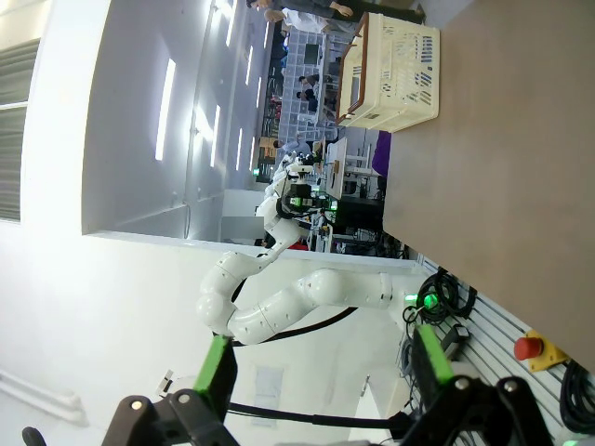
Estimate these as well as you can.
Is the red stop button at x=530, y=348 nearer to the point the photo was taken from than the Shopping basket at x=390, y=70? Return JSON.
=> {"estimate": true}
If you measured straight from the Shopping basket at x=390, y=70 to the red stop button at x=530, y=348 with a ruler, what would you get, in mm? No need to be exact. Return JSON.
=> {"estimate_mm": 666}
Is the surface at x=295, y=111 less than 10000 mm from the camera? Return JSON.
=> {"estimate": true}
